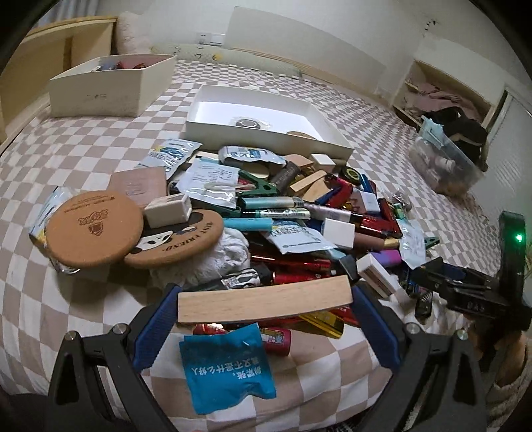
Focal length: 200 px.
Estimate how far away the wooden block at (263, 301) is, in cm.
10.3
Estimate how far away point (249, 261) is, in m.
0.19
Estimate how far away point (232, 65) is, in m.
0.82
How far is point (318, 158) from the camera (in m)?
0.33
